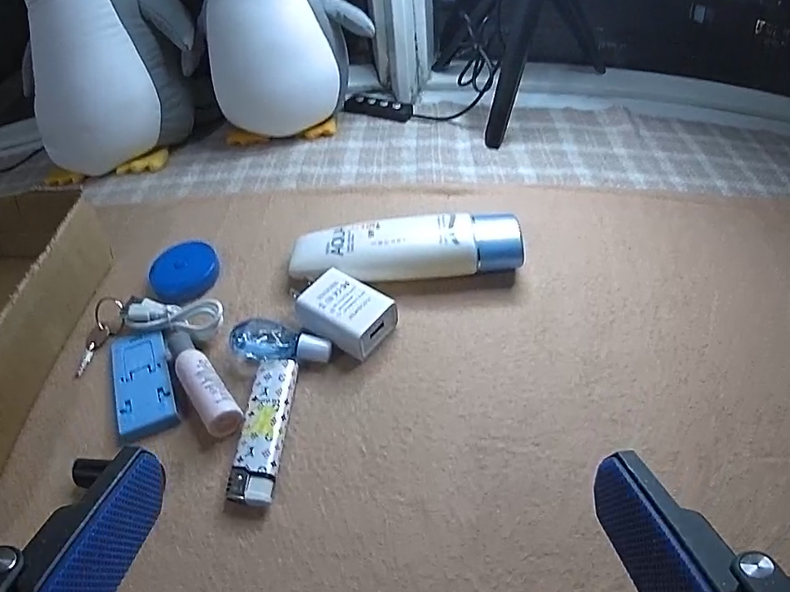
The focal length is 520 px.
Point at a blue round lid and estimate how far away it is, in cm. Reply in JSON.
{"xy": [186, 268], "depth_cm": 32.8}
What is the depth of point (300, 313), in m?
0.29
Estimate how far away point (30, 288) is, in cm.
26.2
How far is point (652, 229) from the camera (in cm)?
33.8
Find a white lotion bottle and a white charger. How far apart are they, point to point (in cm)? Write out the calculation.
White lotion bottle: at (426, 246), depth ≈ 30.2 cm
White charger: at (339, 309), depth ≈ 27.8 cm
Difference across the image ≈ 6.2 cm
Depth difference = 30.2 - 27.8 = 2.4 cm
Total distance = sqrt(difference across the image^2 + depth difference^2) = sqrt(6.2^2 + 2.4^2) = 6.6 cm
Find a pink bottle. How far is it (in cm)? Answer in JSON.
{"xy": [196, 373], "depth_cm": 26.1}
